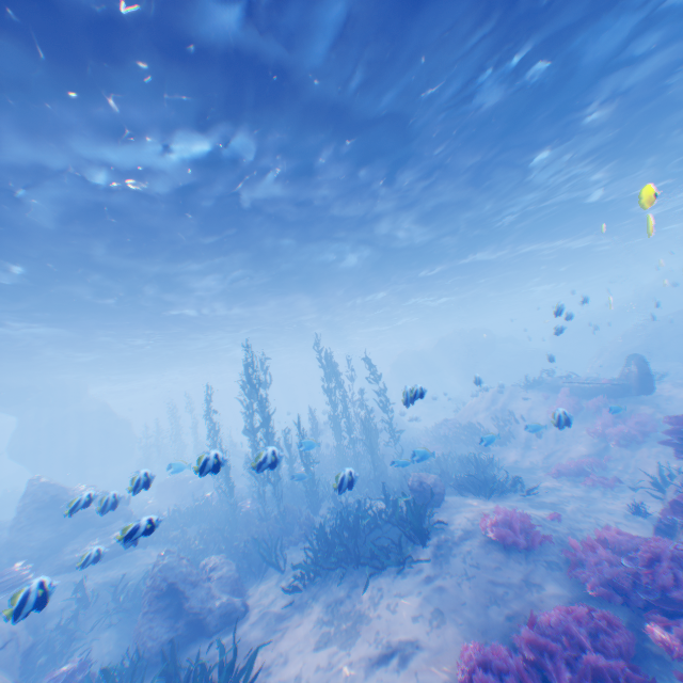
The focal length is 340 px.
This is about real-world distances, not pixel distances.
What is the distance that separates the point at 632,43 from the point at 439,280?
2000 centimetres

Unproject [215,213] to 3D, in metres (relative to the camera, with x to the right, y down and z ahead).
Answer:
(-4.58, -4.62, 12.38)

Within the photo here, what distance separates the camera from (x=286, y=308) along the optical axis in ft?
89.3

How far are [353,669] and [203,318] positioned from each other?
74.0 ft

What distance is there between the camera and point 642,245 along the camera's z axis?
32.8 meters

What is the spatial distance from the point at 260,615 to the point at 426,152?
1466cm

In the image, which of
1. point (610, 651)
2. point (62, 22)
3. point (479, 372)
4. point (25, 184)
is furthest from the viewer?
point (479, 372)

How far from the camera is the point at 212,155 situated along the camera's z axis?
377 inches

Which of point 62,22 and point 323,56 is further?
point 323,56

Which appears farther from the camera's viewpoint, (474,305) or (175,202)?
(474,305)

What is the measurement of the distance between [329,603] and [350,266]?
16.6 m

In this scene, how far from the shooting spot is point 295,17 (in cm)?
658

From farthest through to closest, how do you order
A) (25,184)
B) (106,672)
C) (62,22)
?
(25,184), (106,672), (62,22)

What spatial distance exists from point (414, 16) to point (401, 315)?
115ft

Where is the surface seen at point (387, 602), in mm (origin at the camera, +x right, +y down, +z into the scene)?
(1058, 5945, 7781)

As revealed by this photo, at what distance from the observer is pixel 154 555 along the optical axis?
14508mm

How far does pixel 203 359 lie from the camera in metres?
41.5

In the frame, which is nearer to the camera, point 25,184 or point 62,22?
point 62,22

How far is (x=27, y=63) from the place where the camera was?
6363 millimetres

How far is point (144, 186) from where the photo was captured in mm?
10195

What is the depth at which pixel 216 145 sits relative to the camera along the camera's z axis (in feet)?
30.4

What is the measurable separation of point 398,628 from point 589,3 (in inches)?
556

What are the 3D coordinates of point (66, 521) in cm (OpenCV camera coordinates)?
(-1252, 819, 1555)
